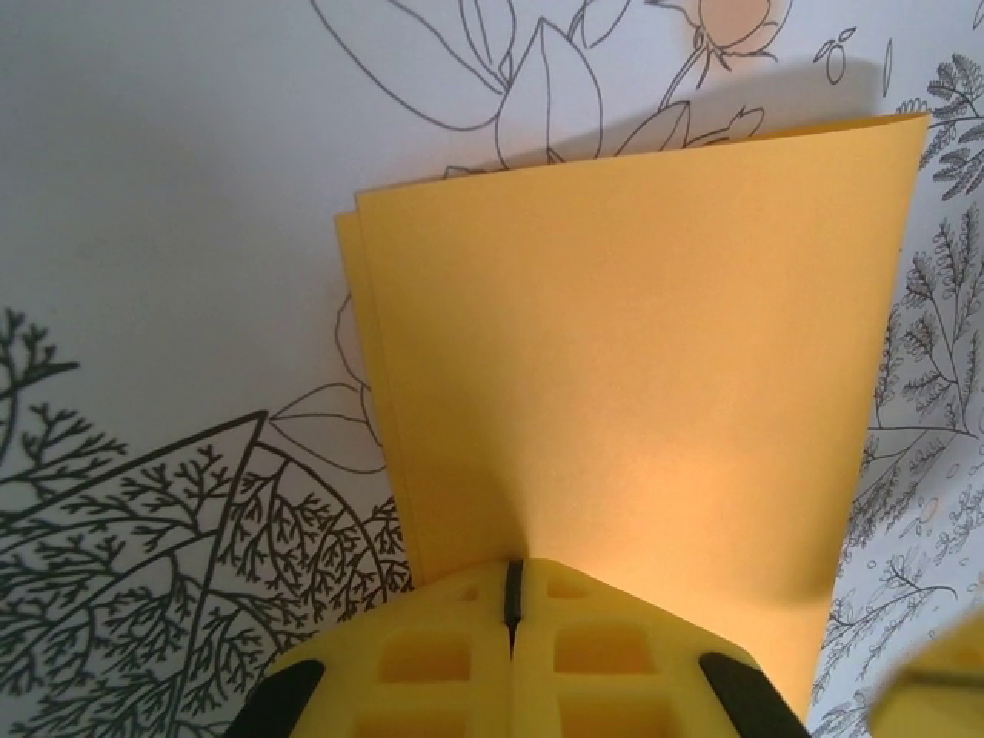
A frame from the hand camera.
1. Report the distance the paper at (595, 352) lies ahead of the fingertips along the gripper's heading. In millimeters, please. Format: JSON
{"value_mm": 6}
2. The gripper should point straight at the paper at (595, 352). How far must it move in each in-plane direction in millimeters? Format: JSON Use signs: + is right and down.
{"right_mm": 12, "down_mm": -38}
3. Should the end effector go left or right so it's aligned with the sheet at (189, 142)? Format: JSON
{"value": "left"}
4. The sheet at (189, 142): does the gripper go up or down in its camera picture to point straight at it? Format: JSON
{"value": "up"}
